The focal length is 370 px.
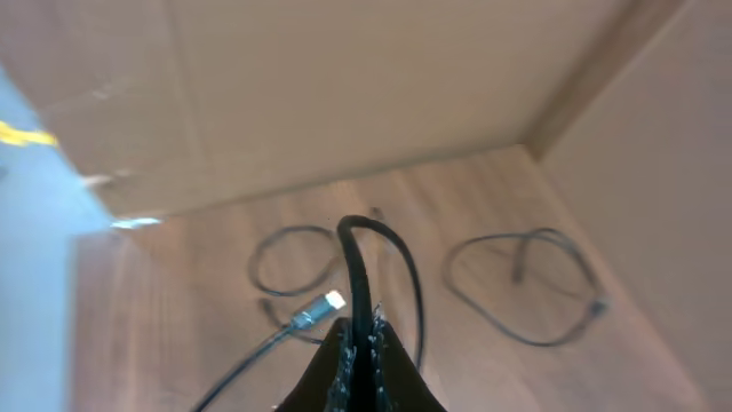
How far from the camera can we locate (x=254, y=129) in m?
0.495

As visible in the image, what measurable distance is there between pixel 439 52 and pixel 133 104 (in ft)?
1.231

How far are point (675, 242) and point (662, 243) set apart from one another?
0.057 ft

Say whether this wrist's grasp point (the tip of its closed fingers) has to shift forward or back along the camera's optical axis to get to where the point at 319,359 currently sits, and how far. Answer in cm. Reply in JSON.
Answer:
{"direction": "back", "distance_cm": 2.6}

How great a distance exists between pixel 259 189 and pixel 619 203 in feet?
1.962

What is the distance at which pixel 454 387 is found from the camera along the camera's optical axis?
1.621 ft

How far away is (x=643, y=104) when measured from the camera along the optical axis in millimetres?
551

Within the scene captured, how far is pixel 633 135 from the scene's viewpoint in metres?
0.574

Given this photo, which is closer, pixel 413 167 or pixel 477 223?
pixel 477 223

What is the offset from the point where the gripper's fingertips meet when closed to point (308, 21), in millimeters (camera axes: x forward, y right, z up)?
(291, -60, 227)

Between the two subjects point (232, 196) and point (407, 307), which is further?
point (232, 196)

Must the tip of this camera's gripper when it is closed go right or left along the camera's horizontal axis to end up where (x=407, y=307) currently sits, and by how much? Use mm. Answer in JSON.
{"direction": "right", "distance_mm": 61}

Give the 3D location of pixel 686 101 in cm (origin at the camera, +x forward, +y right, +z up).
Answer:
(49.9, 43.4, 14.3)

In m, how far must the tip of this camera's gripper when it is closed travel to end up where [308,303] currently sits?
0.453

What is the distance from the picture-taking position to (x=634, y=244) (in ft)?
1.981

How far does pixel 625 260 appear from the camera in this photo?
2.045 ft

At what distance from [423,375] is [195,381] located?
0.957ft

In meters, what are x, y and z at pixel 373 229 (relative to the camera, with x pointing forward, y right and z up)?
(0.612, 0.010, -0.037)

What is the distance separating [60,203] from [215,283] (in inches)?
10.92

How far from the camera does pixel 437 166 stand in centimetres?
70.9

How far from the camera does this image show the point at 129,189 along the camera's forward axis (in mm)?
502

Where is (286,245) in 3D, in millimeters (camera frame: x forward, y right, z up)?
(574, -124, -60)

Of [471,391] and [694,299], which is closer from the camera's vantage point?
[471,391]

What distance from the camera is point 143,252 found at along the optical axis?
53.7cm

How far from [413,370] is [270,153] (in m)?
0.512
